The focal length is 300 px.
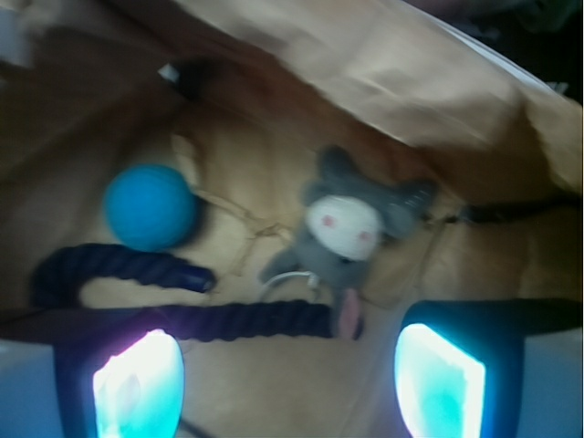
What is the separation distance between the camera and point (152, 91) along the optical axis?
5.95 inches

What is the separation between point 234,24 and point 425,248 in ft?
0.46

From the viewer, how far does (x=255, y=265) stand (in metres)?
0.16

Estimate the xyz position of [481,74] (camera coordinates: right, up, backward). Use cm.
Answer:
(4.5, 3.3, -6.2)

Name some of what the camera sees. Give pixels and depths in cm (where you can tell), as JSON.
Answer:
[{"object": "paper bag", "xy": [411, 73], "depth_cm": 6.4}, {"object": "teal ball", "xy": [148, 207], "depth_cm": 13.3}, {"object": "dark navy rope", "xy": [182, 320]}, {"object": "gray animal", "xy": [351, 228], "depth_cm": 11.8}]

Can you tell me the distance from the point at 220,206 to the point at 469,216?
0.391 feet

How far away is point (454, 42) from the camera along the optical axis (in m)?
0.06

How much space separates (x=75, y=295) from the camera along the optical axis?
14.6 cm

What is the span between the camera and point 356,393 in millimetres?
147

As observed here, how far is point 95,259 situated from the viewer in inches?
5.57

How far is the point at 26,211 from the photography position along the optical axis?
132 millimetres

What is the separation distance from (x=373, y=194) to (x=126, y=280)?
0.422 ft

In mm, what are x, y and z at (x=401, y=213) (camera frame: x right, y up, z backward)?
(50, 4, -122)

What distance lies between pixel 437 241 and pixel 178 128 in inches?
5.77

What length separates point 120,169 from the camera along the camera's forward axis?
0.16 m
